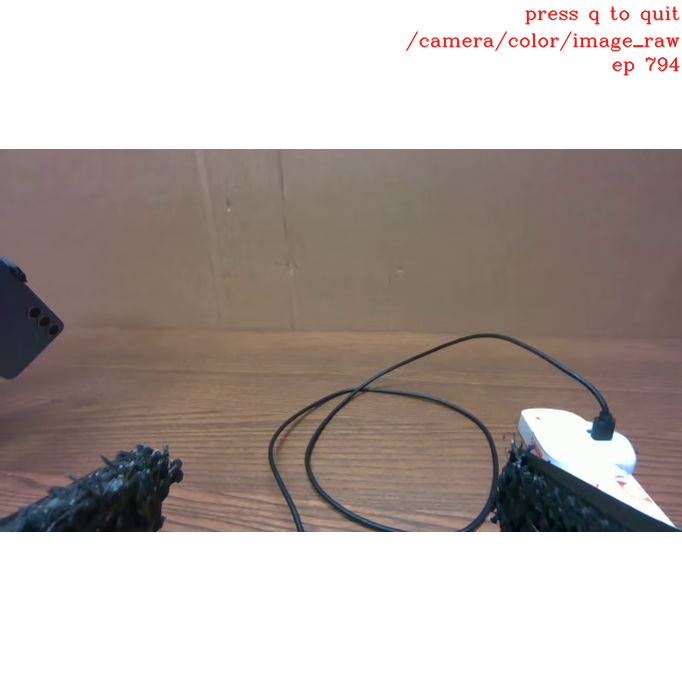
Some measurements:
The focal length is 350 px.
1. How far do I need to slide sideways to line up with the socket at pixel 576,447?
Roughly 0.196 m to the right.
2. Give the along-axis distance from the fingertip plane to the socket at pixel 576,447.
Around 0.149 m forward.
